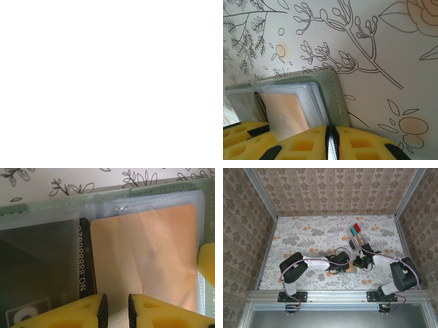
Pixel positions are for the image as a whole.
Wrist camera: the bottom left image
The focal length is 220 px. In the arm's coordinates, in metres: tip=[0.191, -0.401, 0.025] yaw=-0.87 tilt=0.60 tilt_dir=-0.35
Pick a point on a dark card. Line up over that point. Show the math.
Dark card: pixel (1, 268)
Spot straight below the gripper: (111, 297)
Gap right in the image ≈ -0.043 m
Gap up in the image ≈ 0.022 m
Image right, in the arm's axes = (cos(yaw), sin(yaw)) = (cos(-0.87), sin(-0.87)) = (0.645, -0.764)
Image up, in the arm's axes = (-sin(yaw), cos(yaw)) = (0.764, 0.645)
Move = gap right · image right + gap up · image up = -0.043 · (0.645, -0.764) + 0.022 · (0.764, 0.645) = (-0.011, 0.047) m
Goal = tip + move = (0.191, -0.401) + (-0.011, 0.047) = (0.180, -0.354) m
Distance to move = √((-0.011)² + 0.047²) = 0.048 m
Already lined up (within 0.02 m)? 0.048 ≥ 0.02, so no
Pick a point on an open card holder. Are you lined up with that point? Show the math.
Open card holder: pixel (172, 191)
Spot straight below the gripper: (111, 297)
Gap right in the image ≈ 0.038 m
Gap up in the image ≈ 0.047 m
Image right, in the arm's axes = (cos(yaw), sin(yaw)) = (cos(-0.87), sin(-0.87)) = (0.645, -0.764)
Image up, in the arm's axes = (-sin(yaw), cos(yaw)) = (0.764, 0.645)
Move = gap right · image right + gap up · image up = 0.038 · (0.645, -0.764) + 0.047 · (0.764, 0.645) = (0.060, 0.001) m
Goal = tip + move = (0.191, -0.401) + (0.060, 0.001) = (0.251, -0.400) m
Distance to move = √(0.060² + 0.001²) = 0.060 m
Lined up (within 0.02 m)? 0.060 ≥ 0.02, so no
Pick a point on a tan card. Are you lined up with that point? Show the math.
Tan card: pixel (151, 253)
Spot straight below the gripper: (111, 297)
Gap right in the image ≈ 0.023 m
Gap up in the image ≈ 0.018 m
Image right, in the arm's axes = (cos(yaw), sin(yaw)) = (cos(-0.87), sin(-0.87)) = (0.645, -0.764)
Image up, in the arm's axes = (-sin(yaw), cos(yaw)) = (0.764, 0.645)
Move = gap right · image right + gap up · image up = 0.023 · (0.645, -0.764) + 0.018 · (0.764, 0.645) = (0.029, -0.006) m
Goal = tip + move = (0.191, -0.401) + (0.029, -0.006) = (0.220, -0.407) m
Distance to move = √(0.029² + (-0.006)²) = 0.030 m
Lined up (within 0.02 m)? 0.030 ≥ 0.02, so no
